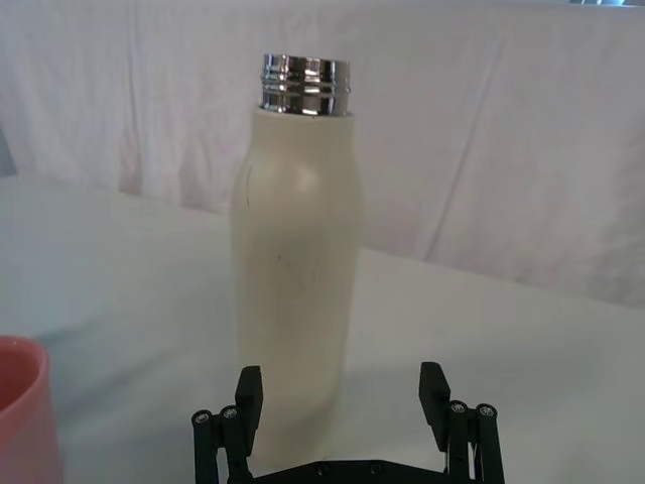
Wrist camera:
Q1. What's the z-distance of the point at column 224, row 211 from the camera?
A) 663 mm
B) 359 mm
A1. A)

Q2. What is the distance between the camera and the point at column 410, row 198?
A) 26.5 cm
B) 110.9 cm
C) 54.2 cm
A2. C)

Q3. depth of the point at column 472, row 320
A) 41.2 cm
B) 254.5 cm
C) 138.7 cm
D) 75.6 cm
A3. A)

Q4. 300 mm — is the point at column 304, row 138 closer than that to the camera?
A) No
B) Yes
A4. B)

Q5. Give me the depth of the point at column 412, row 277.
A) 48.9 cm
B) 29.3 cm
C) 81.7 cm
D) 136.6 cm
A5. A)

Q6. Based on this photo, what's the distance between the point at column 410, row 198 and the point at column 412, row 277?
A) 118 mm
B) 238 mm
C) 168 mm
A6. A)

